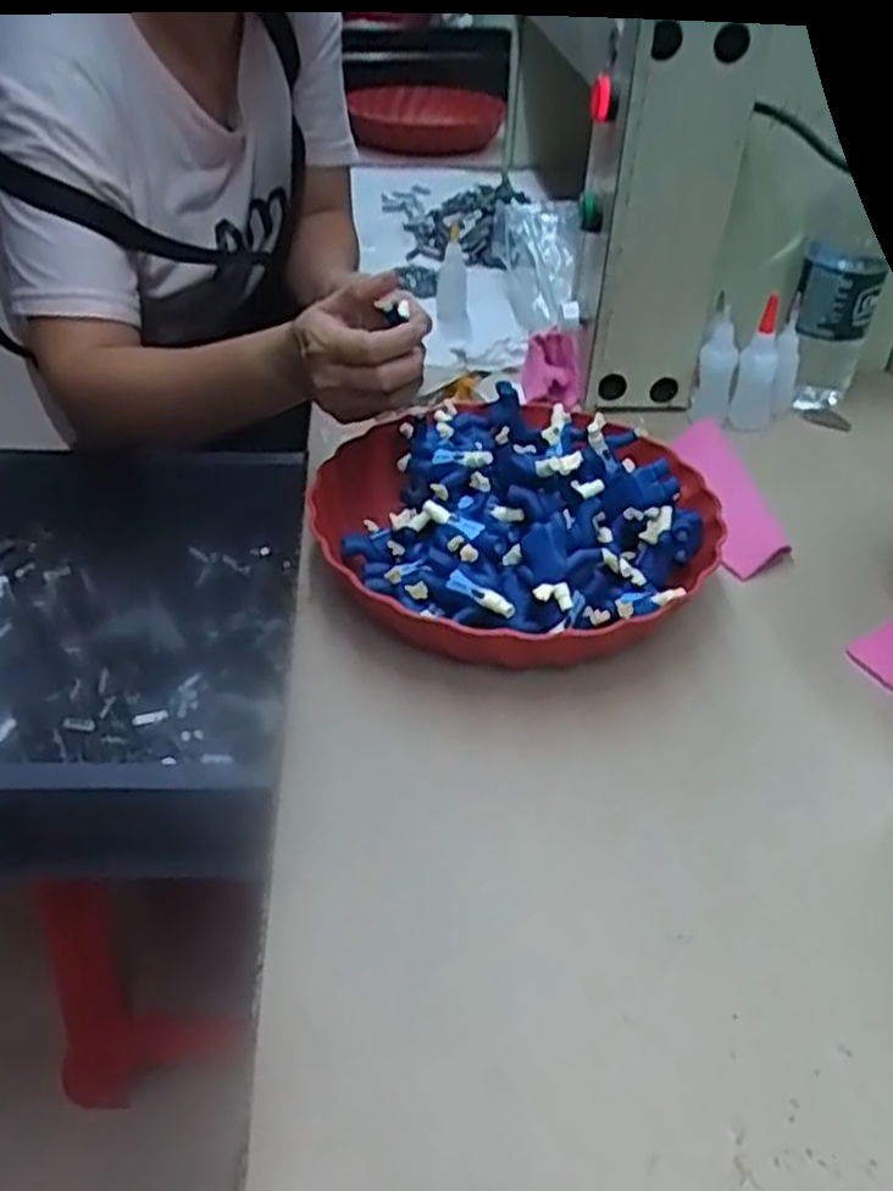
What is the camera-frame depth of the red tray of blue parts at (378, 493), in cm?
56.0
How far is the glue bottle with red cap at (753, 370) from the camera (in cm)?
71.1
